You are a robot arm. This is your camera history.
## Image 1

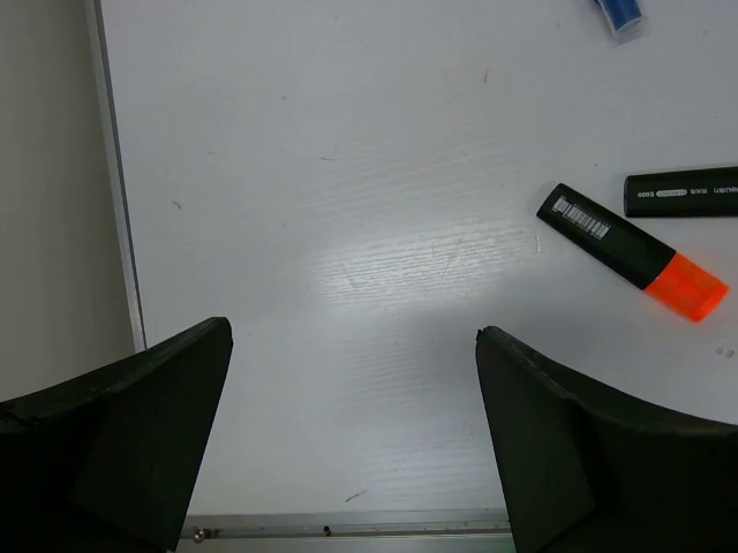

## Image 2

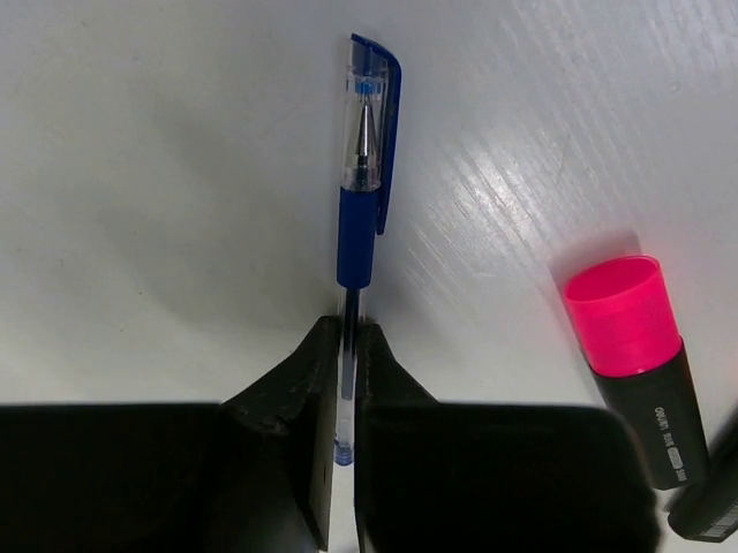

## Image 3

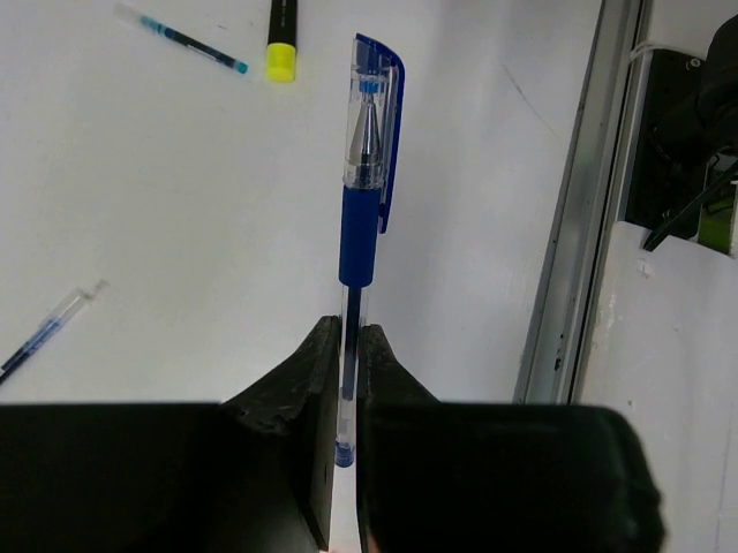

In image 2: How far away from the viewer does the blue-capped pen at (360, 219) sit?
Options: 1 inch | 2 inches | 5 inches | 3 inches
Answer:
5 inches
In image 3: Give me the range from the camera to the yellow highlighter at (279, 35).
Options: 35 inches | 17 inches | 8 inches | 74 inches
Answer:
17 inches
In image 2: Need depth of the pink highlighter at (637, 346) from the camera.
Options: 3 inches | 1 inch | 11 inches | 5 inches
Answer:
5 inches
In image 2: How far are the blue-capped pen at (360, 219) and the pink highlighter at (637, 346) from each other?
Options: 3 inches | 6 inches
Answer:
3 inches
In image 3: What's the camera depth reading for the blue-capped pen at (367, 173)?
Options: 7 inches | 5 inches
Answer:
5 inches
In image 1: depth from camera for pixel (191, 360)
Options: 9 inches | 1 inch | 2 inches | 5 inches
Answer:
5 inches
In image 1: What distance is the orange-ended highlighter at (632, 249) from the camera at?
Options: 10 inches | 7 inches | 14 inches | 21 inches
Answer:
10 inches
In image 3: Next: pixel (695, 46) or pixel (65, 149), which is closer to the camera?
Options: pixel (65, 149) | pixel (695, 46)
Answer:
pixel (65, 149)
